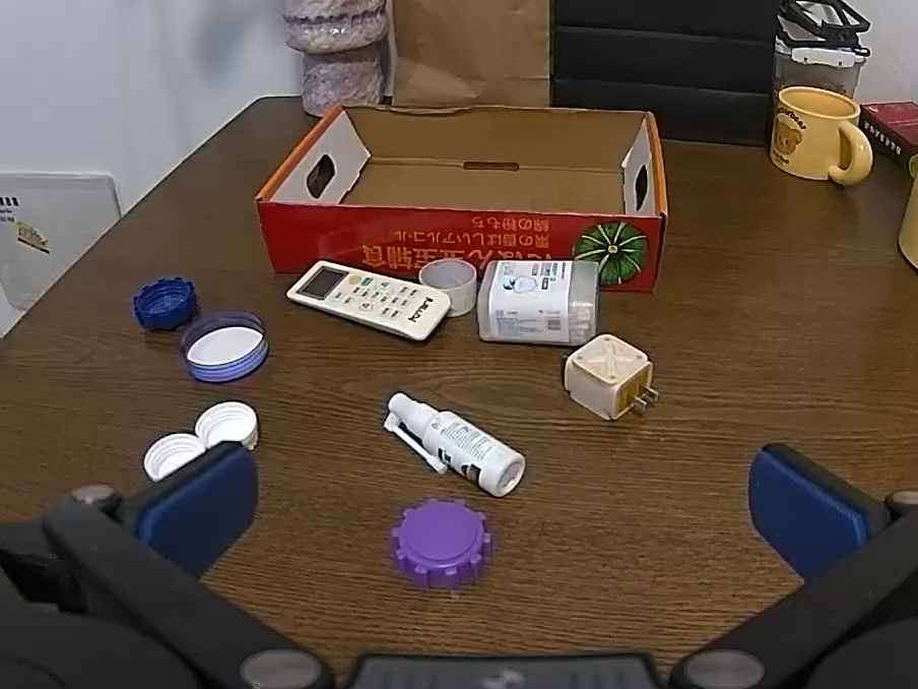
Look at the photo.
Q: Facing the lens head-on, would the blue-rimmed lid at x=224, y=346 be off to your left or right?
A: right
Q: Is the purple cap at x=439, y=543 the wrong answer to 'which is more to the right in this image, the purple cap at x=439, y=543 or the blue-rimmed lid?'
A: no
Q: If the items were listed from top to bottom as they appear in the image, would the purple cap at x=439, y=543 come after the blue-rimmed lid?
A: yes
